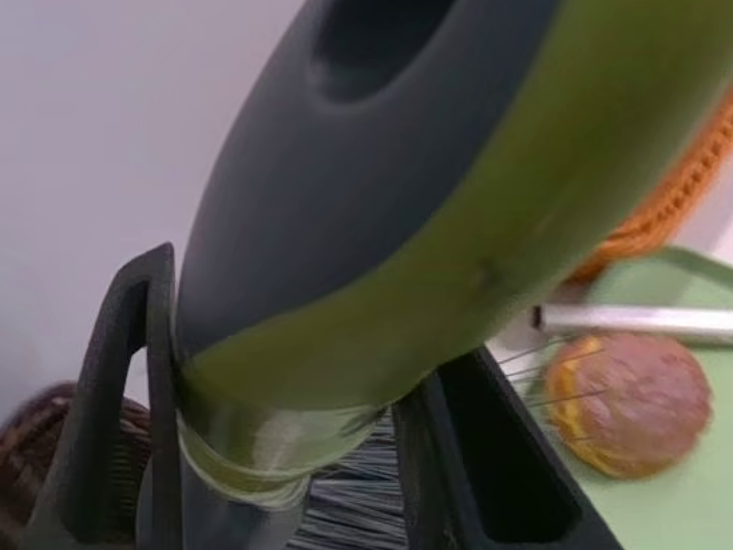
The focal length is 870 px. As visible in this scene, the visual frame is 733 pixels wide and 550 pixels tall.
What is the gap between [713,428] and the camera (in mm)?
489

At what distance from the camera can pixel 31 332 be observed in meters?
0.392

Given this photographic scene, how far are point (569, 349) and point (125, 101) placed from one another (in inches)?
10.30

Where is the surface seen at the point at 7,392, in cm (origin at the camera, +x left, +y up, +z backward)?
(17.3, -5.7, -39.3)

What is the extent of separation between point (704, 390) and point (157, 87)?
30.3cm

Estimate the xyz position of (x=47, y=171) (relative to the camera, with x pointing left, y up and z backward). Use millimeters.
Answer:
(139, 45, -360)

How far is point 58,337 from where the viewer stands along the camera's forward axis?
0.408m

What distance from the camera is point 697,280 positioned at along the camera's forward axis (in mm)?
547

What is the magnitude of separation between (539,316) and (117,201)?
0.248 meters

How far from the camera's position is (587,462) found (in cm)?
47.0

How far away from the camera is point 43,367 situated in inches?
16.03

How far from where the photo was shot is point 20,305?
37.8cm

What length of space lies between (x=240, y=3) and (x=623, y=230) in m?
0.223

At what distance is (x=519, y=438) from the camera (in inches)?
3.67

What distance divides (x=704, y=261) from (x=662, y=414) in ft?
0.464

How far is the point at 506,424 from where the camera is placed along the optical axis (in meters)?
0.095

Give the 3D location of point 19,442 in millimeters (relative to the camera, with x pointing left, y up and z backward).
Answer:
(168, -81, -394)
